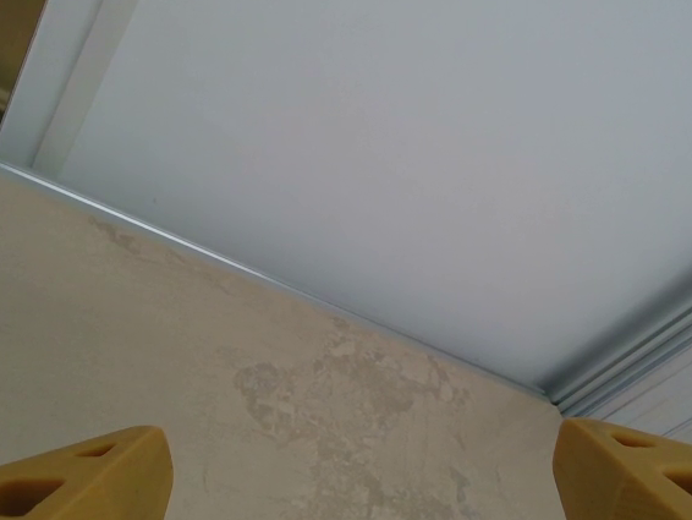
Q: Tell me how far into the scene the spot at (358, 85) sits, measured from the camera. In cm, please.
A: The depth is 53.2 cm.
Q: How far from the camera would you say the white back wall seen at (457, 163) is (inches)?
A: Approximately 24.2 in.
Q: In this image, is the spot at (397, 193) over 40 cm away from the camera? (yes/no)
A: Yes
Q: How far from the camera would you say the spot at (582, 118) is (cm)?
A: Roughly 59.7 cm.
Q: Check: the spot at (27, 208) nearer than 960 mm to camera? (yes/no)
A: Yes
